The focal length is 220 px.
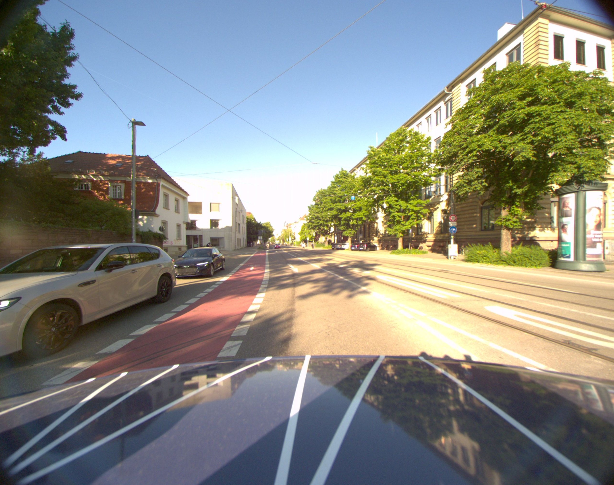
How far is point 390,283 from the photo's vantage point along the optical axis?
28.1 feet

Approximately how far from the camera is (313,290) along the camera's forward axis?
7710 mm

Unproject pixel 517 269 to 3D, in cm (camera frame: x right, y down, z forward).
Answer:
(1236, 161, 1281)

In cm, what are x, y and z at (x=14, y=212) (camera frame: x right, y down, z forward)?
(-1424, -145, 1080)

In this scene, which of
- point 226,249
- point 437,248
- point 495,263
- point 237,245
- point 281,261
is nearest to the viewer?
point 495,263

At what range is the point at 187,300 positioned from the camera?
22.6 ft

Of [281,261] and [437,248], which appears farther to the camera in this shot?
[437,248]

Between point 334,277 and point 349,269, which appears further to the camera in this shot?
point 349,269

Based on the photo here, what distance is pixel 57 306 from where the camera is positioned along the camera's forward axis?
335cm

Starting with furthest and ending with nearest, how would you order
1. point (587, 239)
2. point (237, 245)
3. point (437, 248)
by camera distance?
point (237, 245) > point (437, 248) > point (587, 239)

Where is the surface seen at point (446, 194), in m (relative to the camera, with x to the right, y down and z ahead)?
(16.71, -5.70, 26.30)

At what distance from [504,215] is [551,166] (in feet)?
12.6

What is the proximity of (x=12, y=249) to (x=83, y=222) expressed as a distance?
20.6 ft

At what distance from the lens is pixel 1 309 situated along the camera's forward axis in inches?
109

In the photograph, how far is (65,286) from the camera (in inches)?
143

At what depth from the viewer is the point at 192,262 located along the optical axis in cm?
1016

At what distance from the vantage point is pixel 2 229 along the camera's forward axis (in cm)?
833

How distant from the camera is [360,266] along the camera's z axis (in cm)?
1474

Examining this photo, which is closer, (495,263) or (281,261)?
(495,263)

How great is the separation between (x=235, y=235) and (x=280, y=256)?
1023 inches

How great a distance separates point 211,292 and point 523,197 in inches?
690

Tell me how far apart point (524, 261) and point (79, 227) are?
2659 centimetres

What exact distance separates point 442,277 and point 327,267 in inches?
252
